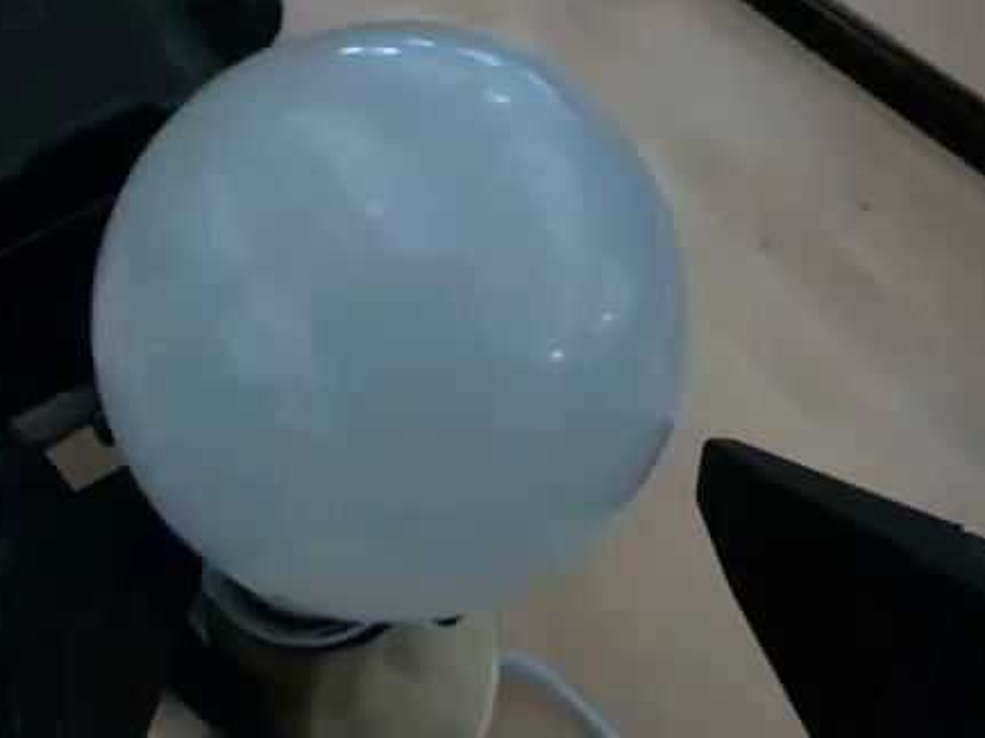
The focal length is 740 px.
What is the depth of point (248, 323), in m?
0.07
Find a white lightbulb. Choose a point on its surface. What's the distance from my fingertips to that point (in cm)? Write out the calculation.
Where the fingertips would meet: pixel (460, 459), depth ≈ 10.9 cm
White lightbulb: pixel (386, 321), depth ≈ 7.0 cm
Forward = object depth − fingertip depth = 7.0 − 10.9 = -3.9 cm
Right of the fingertips ≈ -1.1 cm
Down from the fingertips ≈ -2.0 cm
Total distance = √(forward² + right² + down²) = √((-3.9)² + (-1.1)² + (-2.0)²) = 4.5 cm
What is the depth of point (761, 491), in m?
0.09
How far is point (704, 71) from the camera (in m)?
0.38
